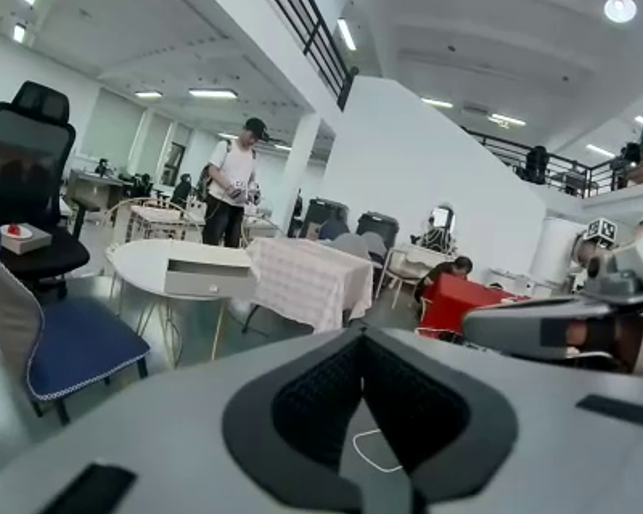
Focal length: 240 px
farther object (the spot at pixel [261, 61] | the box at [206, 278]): spot at pixel [261, 61]
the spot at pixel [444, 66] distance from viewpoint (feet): 15.9
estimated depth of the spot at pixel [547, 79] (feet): 11.3
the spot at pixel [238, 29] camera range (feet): 5.5
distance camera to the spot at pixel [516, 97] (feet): 15.2
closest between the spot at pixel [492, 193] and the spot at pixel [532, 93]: spot at pixel [492, 193]
